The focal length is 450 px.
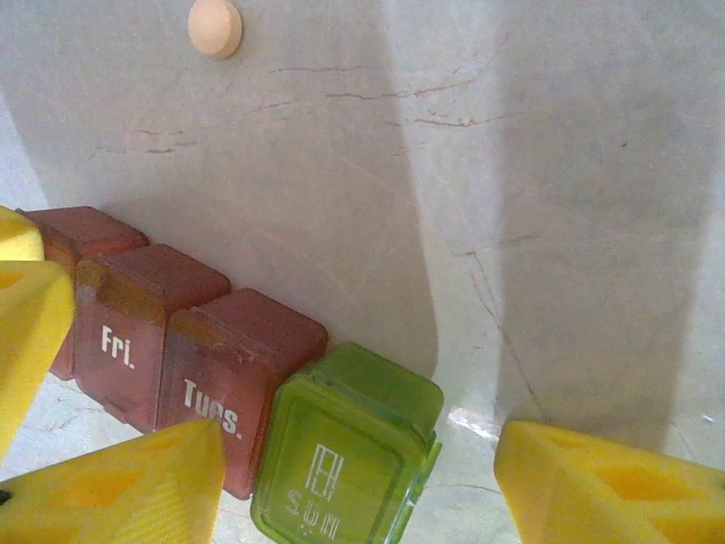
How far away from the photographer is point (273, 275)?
0.346ft

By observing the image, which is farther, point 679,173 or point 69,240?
point 69,240

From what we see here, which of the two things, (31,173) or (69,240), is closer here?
(69,240)

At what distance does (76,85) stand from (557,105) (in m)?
0.119

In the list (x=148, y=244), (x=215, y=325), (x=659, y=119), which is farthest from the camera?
(x=148, y=244)

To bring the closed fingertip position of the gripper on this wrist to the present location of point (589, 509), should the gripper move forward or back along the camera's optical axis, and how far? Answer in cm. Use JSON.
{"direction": "back", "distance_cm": 3.1}

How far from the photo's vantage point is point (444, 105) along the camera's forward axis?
0.080 metres

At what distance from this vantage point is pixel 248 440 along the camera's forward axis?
0.087m

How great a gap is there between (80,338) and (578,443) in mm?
108

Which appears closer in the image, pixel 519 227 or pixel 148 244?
pixel 519 227

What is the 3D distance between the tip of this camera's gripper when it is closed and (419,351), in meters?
0.022

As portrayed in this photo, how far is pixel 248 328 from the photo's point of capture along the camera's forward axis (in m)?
0.091

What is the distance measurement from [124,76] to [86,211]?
0.038 metres

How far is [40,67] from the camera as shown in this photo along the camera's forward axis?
12.1 cm

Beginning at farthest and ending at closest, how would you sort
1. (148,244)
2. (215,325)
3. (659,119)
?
(148,244)
(215,325)
(659,119)

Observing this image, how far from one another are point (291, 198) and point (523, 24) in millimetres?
55

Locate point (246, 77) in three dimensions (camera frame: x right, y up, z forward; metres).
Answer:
(-0.024, 0.042, 0.095)

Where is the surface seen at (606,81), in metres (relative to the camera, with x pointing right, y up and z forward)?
(0.039, 0.030, 0.068)

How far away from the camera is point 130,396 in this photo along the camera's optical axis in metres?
0.101

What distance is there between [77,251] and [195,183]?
3.1cm

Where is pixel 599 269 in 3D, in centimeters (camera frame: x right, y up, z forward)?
(4.1, 0.1, 7.5)

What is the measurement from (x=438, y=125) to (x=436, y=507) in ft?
0.275

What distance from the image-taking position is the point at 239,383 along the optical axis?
85 millimetres

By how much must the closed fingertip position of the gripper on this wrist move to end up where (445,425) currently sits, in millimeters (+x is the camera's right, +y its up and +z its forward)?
(18, 2, 3)

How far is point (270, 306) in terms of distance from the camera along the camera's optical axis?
0.102m

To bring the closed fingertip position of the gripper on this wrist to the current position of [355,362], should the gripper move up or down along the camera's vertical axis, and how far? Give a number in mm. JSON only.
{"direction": "up", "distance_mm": 17}

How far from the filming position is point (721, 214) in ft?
0.219
